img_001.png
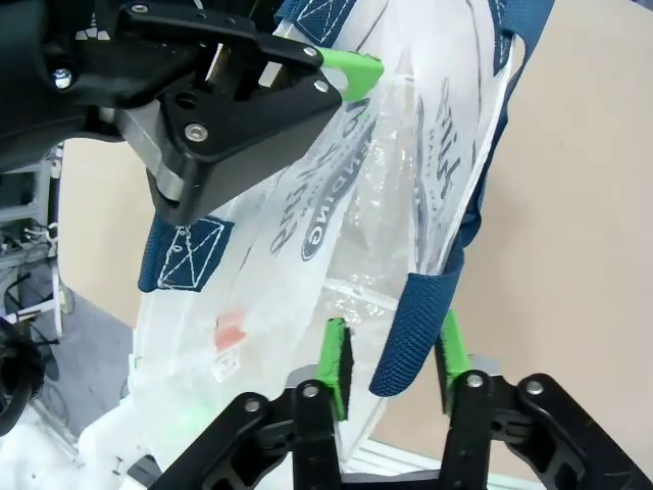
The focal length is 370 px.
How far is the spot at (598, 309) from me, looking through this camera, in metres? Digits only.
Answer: 0.305
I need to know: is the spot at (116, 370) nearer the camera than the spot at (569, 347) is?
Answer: no
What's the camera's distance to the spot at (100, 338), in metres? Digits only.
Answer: 1.915
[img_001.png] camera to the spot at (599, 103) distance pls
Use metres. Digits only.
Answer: 0.284
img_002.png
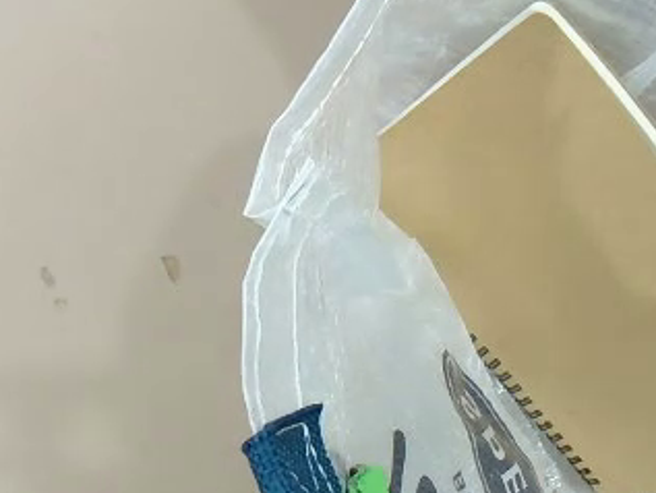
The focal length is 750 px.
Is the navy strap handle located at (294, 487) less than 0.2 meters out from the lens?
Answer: yes
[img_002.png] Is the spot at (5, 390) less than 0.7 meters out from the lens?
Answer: yes
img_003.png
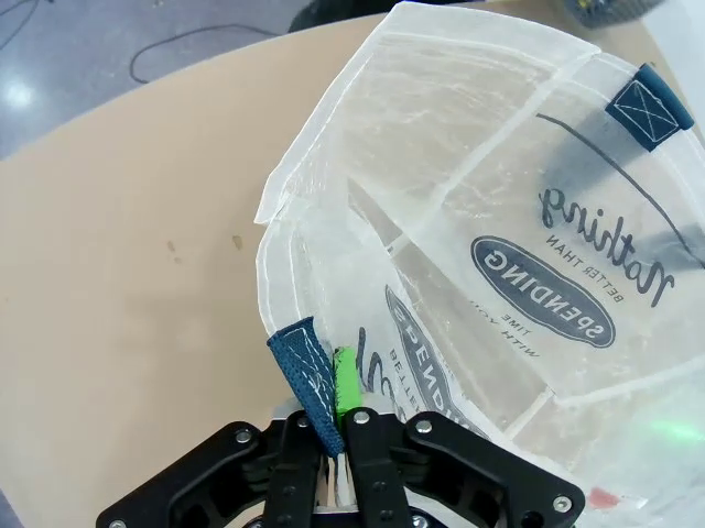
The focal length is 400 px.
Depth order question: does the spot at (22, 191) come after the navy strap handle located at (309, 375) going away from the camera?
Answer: yes
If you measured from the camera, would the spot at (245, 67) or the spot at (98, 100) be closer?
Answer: spot at (245, 67)
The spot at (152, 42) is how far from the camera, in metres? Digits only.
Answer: 1.197
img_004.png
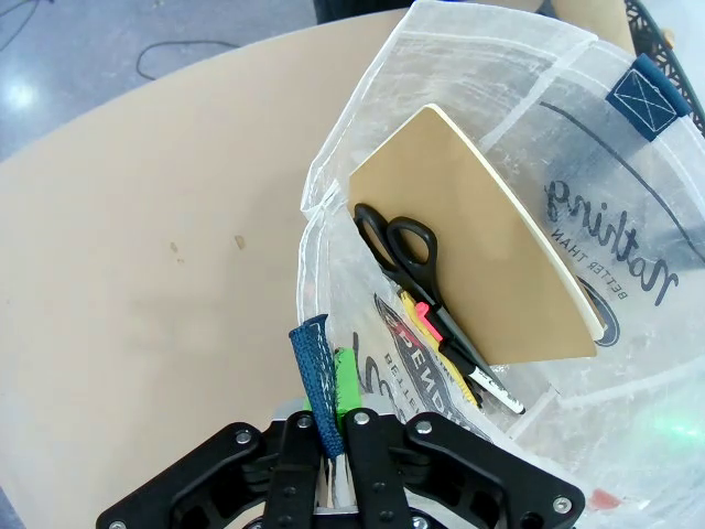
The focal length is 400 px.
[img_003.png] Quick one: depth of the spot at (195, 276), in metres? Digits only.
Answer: 0.325
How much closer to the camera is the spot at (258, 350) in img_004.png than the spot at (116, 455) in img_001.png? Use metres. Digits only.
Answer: 0.213
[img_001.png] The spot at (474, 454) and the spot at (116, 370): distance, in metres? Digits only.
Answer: 2.290
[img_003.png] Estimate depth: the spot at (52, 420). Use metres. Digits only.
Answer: 0.282
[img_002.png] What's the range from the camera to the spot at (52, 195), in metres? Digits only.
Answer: 0.346
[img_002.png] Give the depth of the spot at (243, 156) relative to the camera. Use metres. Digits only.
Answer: 0.360
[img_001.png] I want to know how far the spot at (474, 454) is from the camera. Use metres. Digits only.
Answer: 0.069
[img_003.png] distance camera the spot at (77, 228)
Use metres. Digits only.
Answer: 0.304
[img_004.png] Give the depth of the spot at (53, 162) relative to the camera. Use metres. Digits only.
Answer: 0.300
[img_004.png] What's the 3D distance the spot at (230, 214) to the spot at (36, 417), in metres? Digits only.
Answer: 0.277
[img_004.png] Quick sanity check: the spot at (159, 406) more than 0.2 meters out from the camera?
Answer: yes
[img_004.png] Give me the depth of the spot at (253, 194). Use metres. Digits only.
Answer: 0.340
